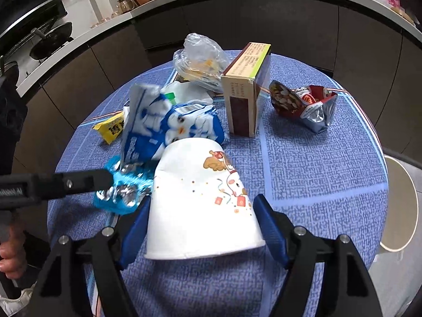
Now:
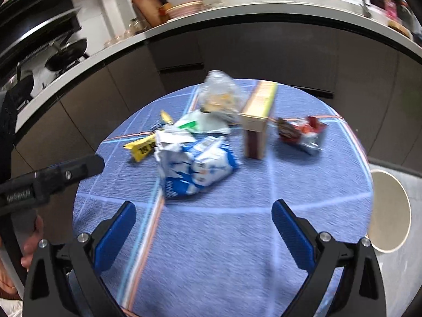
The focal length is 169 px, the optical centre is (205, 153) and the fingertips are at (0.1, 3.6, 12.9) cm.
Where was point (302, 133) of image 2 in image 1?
[303, 102]
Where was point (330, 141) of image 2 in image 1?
[338, 118]
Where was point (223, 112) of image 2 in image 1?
[205, 80]
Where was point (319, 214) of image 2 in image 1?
[328, 212]
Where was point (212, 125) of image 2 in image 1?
[192, 96]
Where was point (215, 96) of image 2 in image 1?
[194, 61]
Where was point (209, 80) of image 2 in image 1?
[186, 42]
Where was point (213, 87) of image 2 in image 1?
[191, 50]
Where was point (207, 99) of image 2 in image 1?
[185, 66]
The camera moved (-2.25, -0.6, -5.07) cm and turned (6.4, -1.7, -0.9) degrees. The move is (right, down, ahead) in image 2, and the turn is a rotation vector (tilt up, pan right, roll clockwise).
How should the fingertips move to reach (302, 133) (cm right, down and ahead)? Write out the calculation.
Same point in image 1: (303, 102)
Lens distortion: too large to triangulate
Estimated depth ≈ 18.5 cm
Right of the camera ≈ 12.1 cm
Down from the camera ≈ -2.6 cm
Offset = (right, down, depth) − fingertips = (12.1, -2.6, 18.5) − (0.1, 3.6, 12.9) = (12.0, -6.2, 5.6) cm
Between the fingers? no
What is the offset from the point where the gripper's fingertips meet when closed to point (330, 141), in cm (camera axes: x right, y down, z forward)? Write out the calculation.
Same point in image 1: (338, 118)
Lens distortion: too large to triangulate
Estimated depth ≈ 21.4 cm
Right of the camera ≈ 20.0 cm
Down from the camera ≈ -1.9 cm
Offset = (right, down, depth) − fingertips = (20.0, -1.9, 21.4) − (0.1, 3.6, 12.9) = (19.9, -5.5, 8.5) cm
Between the fingers? no
